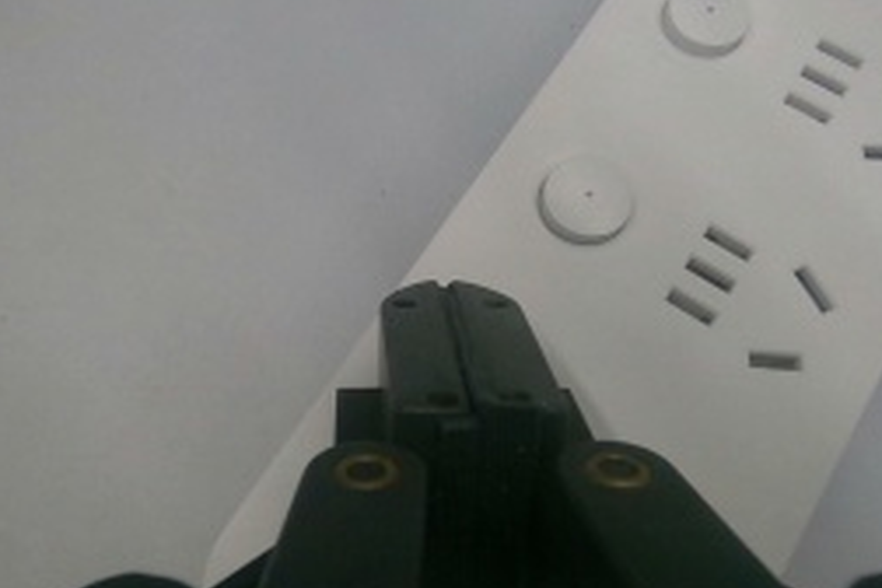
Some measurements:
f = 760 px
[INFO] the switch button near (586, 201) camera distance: 12.0 centimetres
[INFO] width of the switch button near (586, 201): 1.4 centimetres
